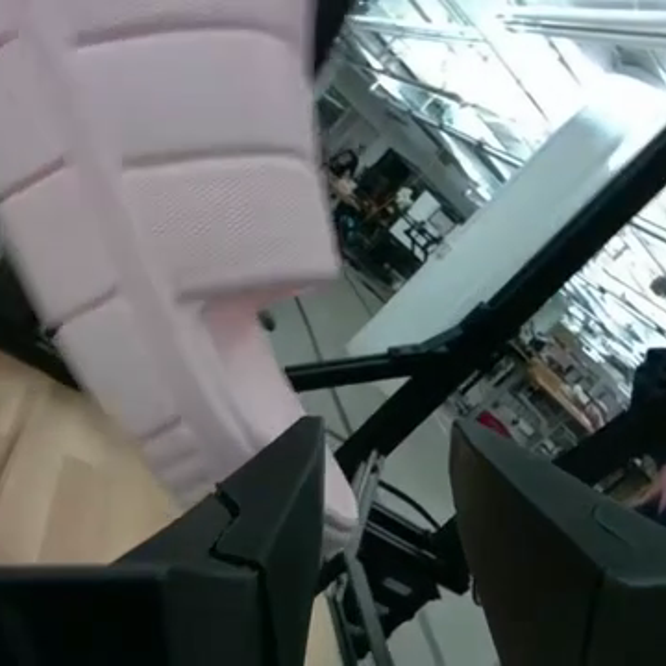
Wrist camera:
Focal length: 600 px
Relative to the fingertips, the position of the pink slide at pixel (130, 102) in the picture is higher.
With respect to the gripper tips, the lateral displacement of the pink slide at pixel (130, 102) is 5 cm left.
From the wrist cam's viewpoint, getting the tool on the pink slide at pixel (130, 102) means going up.
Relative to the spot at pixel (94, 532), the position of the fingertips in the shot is higher.
